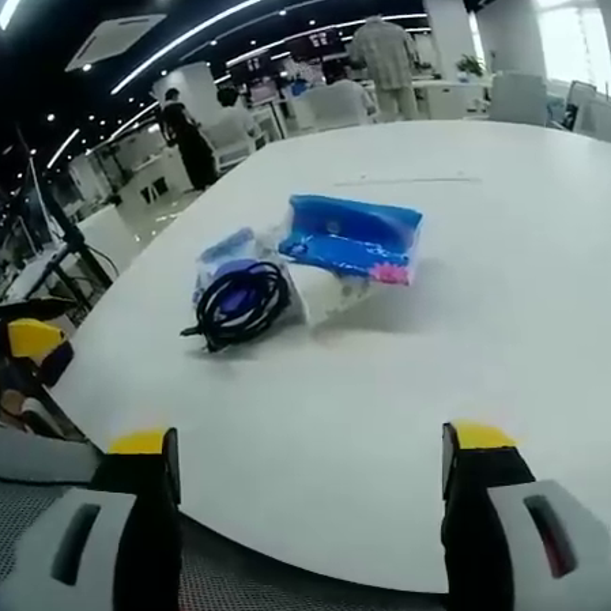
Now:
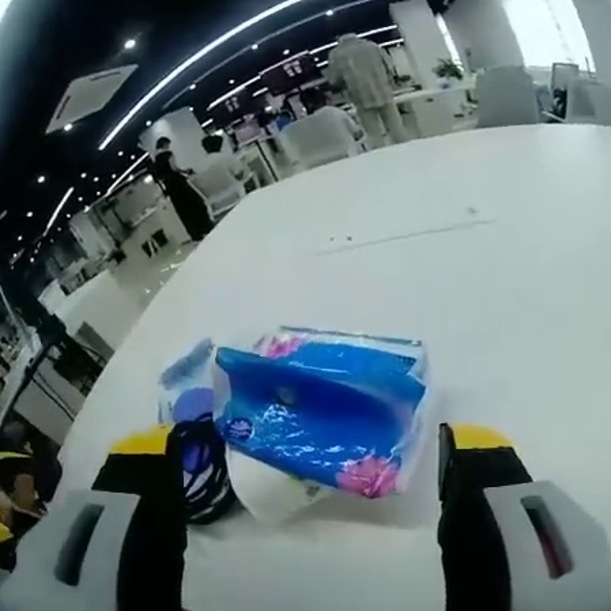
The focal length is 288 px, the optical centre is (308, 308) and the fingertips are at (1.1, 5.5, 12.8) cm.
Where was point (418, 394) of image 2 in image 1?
[417, 219]
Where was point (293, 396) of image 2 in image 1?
[338, 228]
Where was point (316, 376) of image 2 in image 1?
[355, 210]
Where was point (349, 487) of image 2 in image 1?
[376, 278]
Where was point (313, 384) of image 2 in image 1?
[353, 218]
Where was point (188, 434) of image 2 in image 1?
[232, 284]
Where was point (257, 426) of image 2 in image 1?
[312, 246]
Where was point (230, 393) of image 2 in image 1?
[291, 229]
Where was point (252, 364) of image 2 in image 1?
[313, 201]
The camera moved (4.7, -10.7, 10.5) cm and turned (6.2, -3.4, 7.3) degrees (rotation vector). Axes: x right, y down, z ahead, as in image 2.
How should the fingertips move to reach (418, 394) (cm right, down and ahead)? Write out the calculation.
In image 1: (417, 219)
Lens distortion: too large to triangulate
Depth ~ 13.4 cm
Right of the camera ~ 5.6 cm
Down from the camera ~ 4.4 cm
Offset = (right, down, depth) - fingertips = (5.6, 4.4, 13.4) - (1.1, 5.5, 12.8) = (4.5, -1.1, 0.6) cm
Would the fingertips close on that exact spot? maybe
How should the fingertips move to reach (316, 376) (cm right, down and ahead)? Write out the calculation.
In image 1: (355, 210)
Lens distortion: small
With the camera's turn undone = (355, 210) rotated by (-6.2, 3.4, -7.3) degrees = (360, 237)
Parallax in y = 237 - 376 = -139 px
Pixels from centre = 237 - 308 = -71 px
Depth = (focal length * move down - pixels from centre * move ahead) / parallax = (288 * (-10.7) - (-71) * 10.5) / (-139) = (-3081.6 - (-745.5)) / (-139) = -2336.1 / (-139) = 16.8 cm
Right of the camera = (x - centre x) * depth / focal length = (316 - 308) * 16.8 / 288 = 0.5 cm
Down from the camera = (y - centre y) * depth / focal length = (376 - 308) * 16.8 / 288 = 4.0 cm
Offset = (right, down, depth) - fingertips = (0.5, 4.0, 16.8) - (1.1, 5.5, 12.8) = (-0.6, -1.5, 4.0) cm
Would the fingertips close on that exact spot? no
